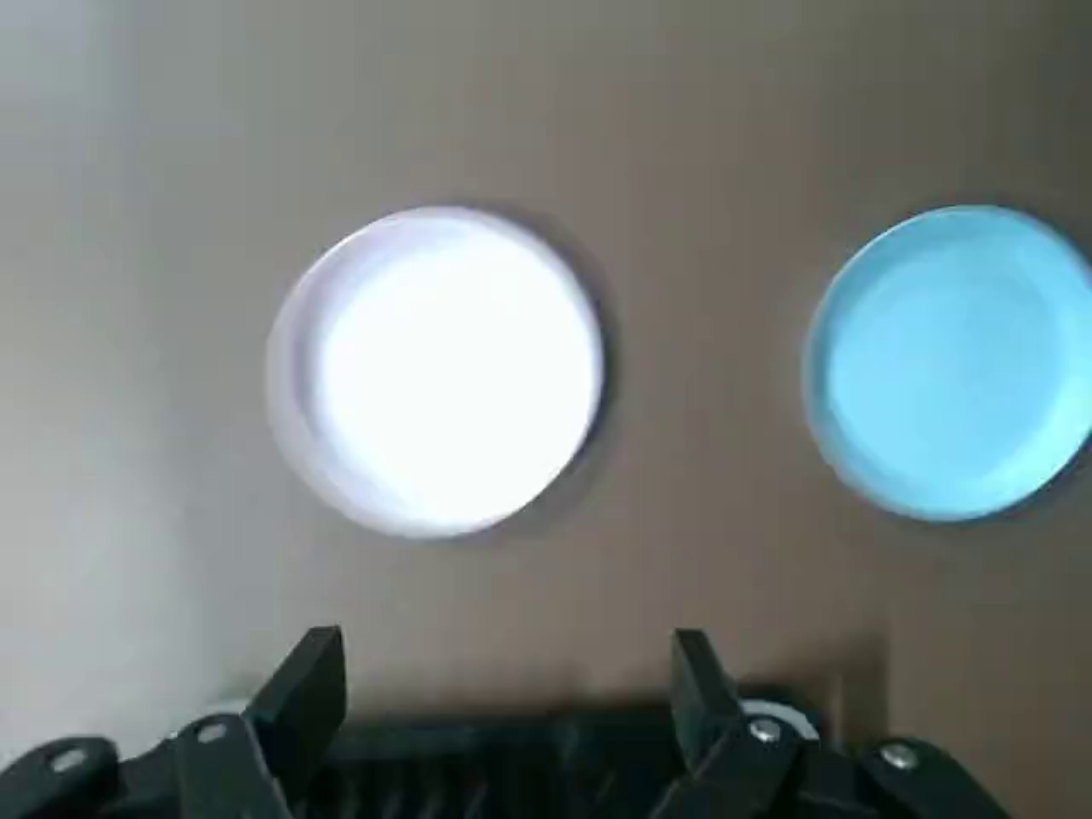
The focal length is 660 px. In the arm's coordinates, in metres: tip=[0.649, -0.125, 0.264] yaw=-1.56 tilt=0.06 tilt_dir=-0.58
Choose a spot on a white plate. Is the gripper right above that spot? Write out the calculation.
White plate: at (441, 365)
Spot straight below the gripper: (523, 472)
Error right in the image ≈ -0.049 m
Error up in the image ≈ 0.066 m
Image right, in the arm's axes = (cos(yaw), sin(yaw)) = (cos(-1.56), sin(-1.56)) = (0.011, -1.000)
Image up, in the arm's axes = (-sin(yaw), cos(yaw)) = (1.000, 0.011)
Move = error right * image right + error up * image up = -0.049 * (0.011, -1.000) + 0.066 * (1.000, 0.011) = (0.065, 0.050) m
Goal = tip + move = (0.649, -0.125) + (0.065, 0.050) = (0.714, -0.075) m
Distance to move = sqrt(0.065^2 + 0.050^2) = 0.082 m
Lined up (within 0.02 m)? 0.082 >= 0.02, so no
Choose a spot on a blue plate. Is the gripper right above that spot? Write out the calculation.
Blue plate: at (954, 384)
Spot straight below the gripper: (523, 472)
Error right in the image ≈ 0.273 m
Error up in the image ≈ 0.052 m
Image right, in the arm's axes = (cos(yaw), sin(yaw)) = (cos(-1.56), sin(-1.56)) = (0.011, -1.000)
Image up, in the arm's axes = (-sin(yaw), cos(yaw)) = (1.000, 0.011)
Move = error right * image right + error up * image up = 0.273 * (0.011, -1.000) + 0.052 * (1.000, 0.011) = (0.055, -0.272) m
Goal = tip + move = (0.649, -0.125) + (0.055, -0.272) = (0.704, -0.397) m
Distance to move = sqrt(0.055^2 + (-0.272)^2) = 0.278 m
Lined up (within 0.02 m)? 0.278 >= 0.02, so no
